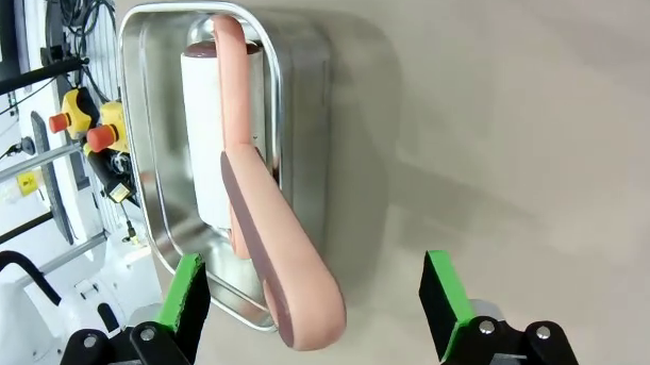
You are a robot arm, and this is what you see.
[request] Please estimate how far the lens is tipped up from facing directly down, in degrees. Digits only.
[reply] 42
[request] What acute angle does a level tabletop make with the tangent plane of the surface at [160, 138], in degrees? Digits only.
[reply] 90
